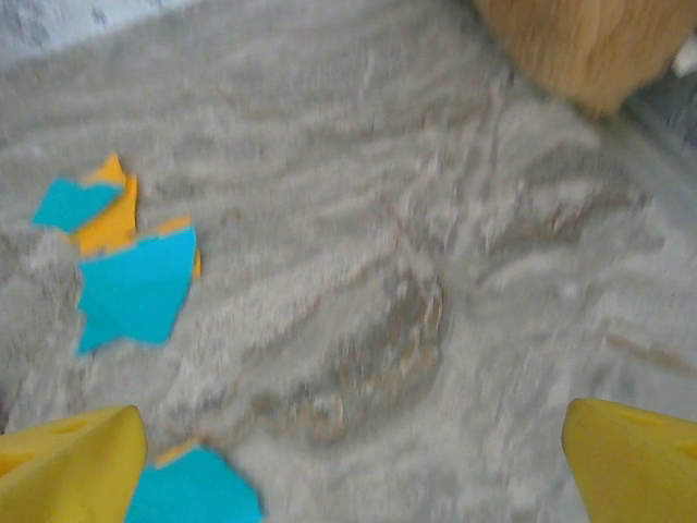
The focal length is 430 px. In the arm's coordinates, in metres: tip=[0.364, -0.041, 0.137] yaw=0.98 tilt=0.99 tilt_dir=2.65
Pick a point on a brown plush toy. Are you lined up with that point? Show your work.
Brown plush toy: pixel (589, 51)
Where the gripper would land if lowered straight down: (394, 470)
Offset right in the image ≈ 0.123 m
Offset up in the image ≈ 0.197 m
Image right, in the arm's axes = (cos(yaw), sin(yaw)) = (cos(0.98), sin(0.98)) = (0.557, 0.830)
Image up, in the arm's axes = (-sin(yaw), cos(yaw)) = (-0.830, 0.557)
Move = offset right × image right + offset up × image up = 0.123 × (0.557, 0.830) + 0.197 × (-0.830, 0.557) = (-0.095, 0.212) m
Target = tip + move = (0.364, -0.041) + (-0.095, 0.212) = (0.269, 0.171) m
Length of the move = √((-0.095)² + 0.212²) = 0.232 m
Lined up (within 0.02 m)? 0.232 ≥ 0.02, so no
